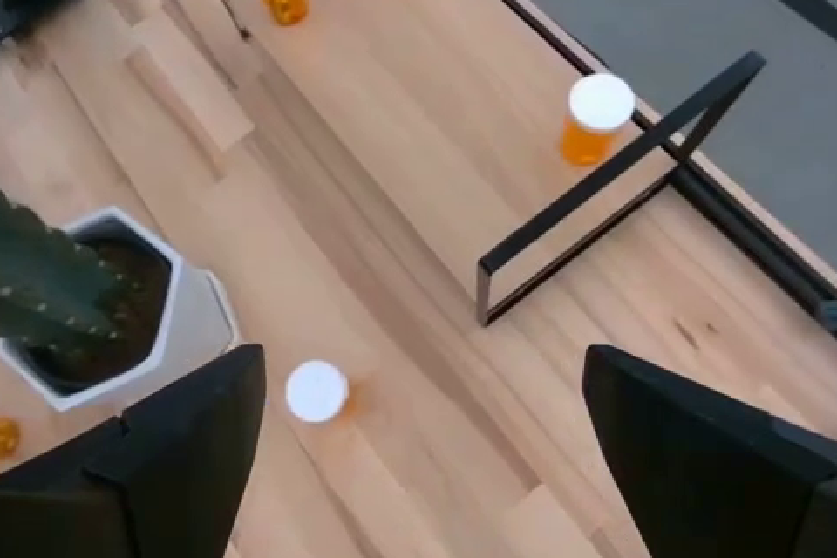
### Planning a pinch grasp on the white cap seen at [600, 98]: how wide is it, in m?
0.044

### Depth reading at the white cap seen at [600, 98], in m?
0.400

